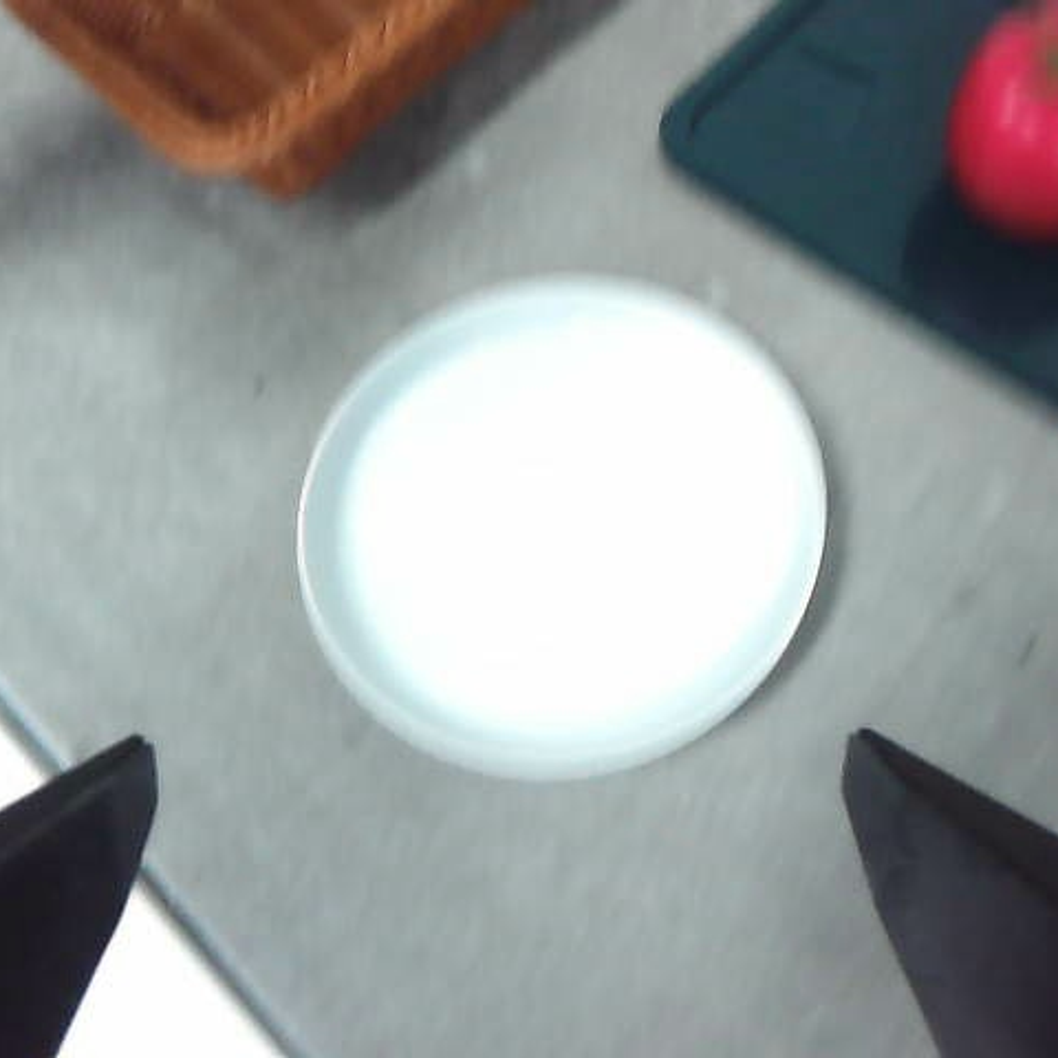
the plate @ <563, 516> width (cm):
18.5
